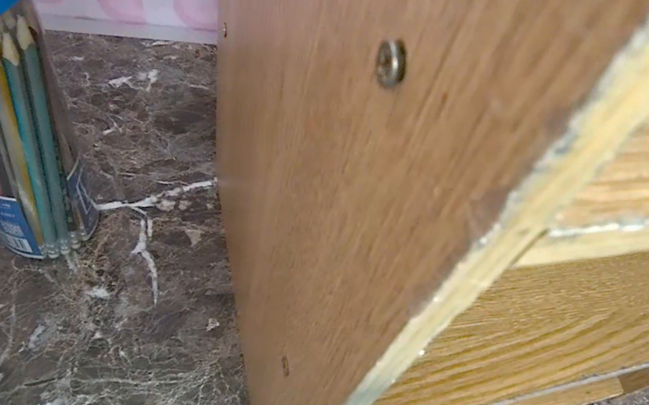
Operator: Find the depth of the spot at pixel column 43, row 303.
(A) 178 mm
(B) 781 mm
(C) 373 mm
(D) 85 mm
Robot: C
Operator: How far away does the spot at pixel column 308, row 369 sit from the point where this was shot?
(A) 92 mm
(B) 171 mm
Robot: B
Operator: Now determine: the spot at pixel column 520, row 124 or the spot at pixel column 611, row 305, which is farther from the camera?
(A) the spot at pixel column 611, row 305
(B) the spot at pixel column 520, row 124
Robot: A
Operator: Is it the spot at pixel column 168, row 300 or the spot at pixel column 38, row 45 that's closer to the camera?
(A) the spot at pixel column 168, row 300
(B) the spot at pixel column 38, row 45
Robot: B
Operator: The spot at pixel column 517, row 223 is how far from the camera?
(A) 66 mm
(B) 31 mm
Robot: A
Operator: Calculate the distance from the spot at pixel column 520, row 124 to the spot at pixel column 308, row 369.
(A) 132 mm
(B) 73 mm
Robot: A
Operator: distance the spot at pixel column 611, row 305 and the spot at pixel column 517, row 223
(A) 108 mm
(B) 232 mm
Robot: B
